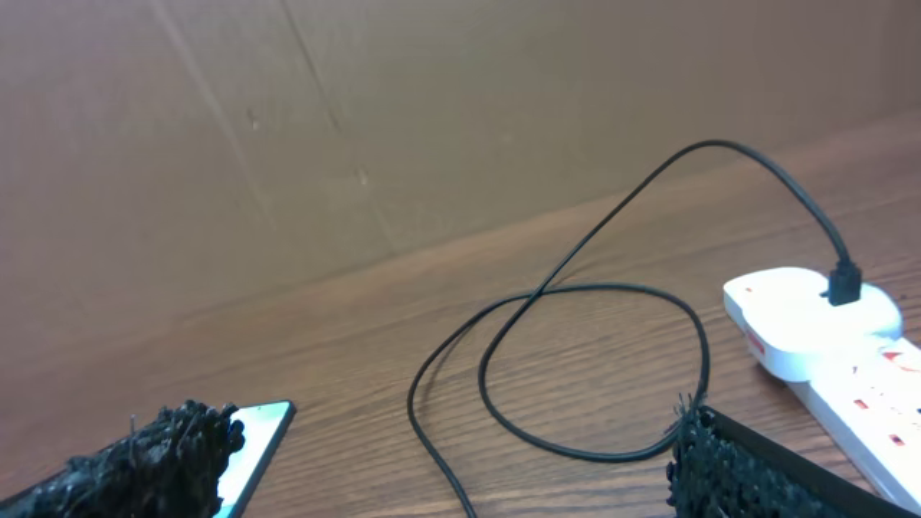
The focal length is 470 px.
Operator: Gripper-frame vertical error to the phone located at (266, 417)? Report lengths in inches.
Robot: 9.5 inches down
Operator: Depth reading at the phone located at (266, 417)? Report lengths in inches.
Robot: 16.8 inches
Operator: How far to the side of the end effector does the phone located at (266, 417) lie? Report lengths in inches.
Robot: 6.9 inches left
